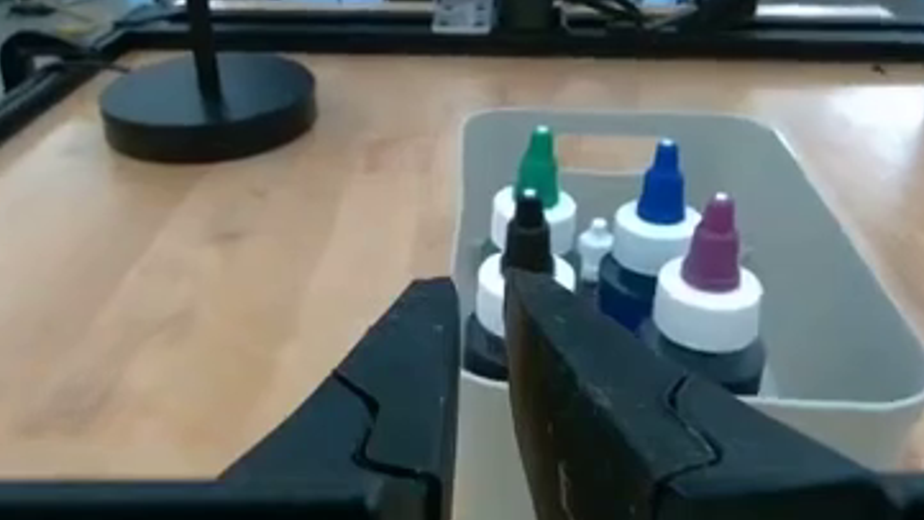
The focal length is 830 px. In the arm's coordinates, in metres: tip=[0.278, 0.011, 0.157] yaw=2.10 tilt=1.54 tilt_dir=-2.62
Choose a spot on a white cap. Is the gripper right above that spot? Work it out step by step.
White cap: pixel (705, 321)
Spot straight below the gripper: below the picture
Offset right in the picture ≈ 0.075 m
Offset up in the picture ≈ 0.098 m
Picture right, in the arm's axes = (cos(yaw), sin(yaw)) = (cos(2.10), sin(2.10)) = (-0.505, 0.863)
Picture up, in the arm's axes = (-sin(yaw), cos(yaw)) = (-0.863, -0.505)
Move = offset right · picture right + offset up · picture up = 0.075 · (-0.505, 0.863) + 0.098 · (-0.863, -0.505) = (-0.122, 0.015) m
Goal = tip + move = (0.278, 0.011) + (-0.122, 0.015) = (0.156, 0.026) m
Length of the move = √((-0.122)² + 0.015²) = 0.123 m
Lined up (within 0.02 m)? 0.123 ≥ 0.02, so no
